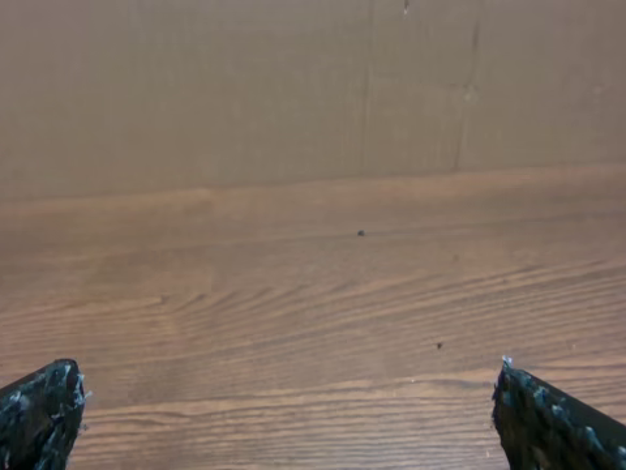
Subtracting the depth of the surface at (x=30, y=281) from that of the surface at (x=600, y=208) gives 12 cm.
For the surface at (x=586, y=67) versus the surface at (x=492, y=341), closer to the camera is the surface at (x=492, y=341).
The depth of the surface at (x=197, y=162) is 59 cm.
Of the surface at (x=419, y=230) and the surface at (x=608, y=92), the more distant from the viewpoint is the surface at (x=608, y=92).
